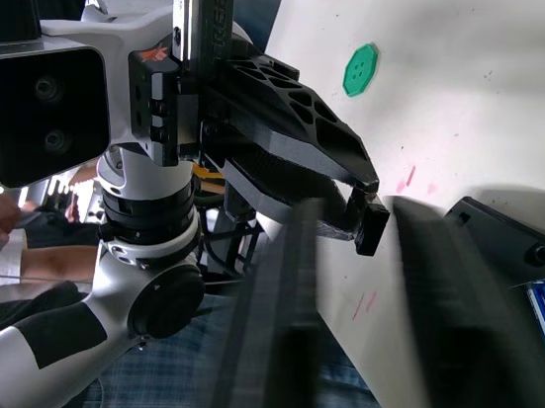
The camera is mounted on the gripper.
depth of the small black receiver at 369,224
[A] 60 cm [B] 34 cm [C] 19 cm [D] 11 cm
D
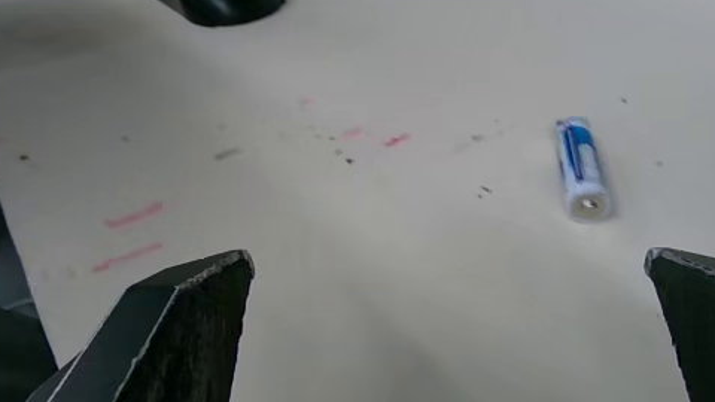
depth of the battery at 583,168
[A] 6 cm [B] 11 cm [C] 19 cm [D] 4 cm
C
